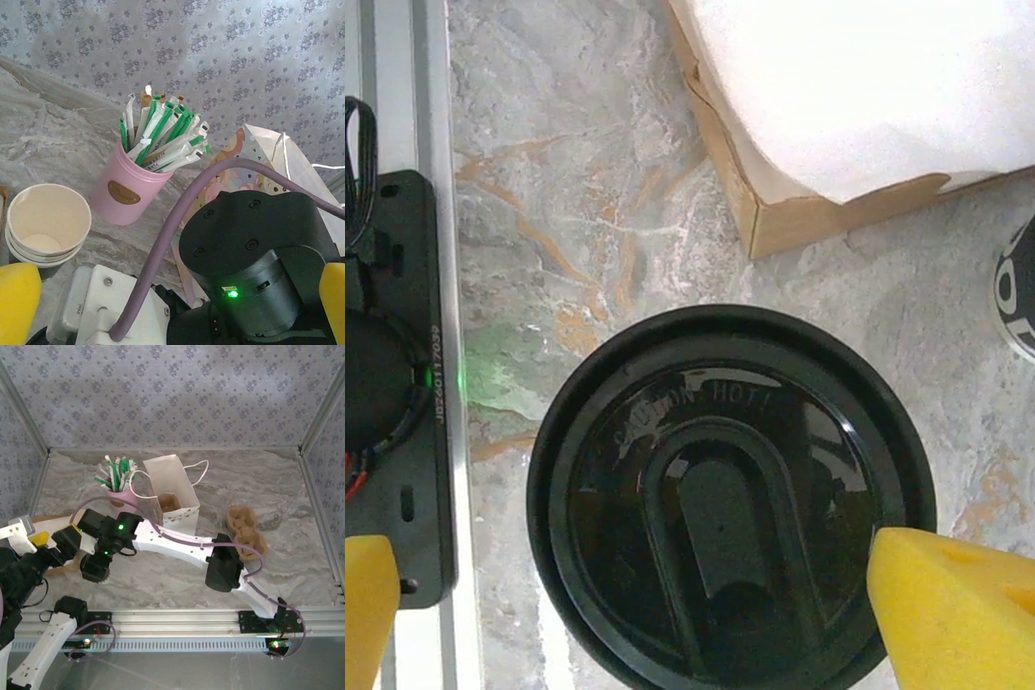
sideways offset the takeout coffee at x=726, y=489 vs gripper Answer: Estimate: 1.9 cm to the right.
How much reach is still needed along the approach axis to get level with the takeout coffee at x=726, y=489? Answer: 2.1 cm in the pointing direction.
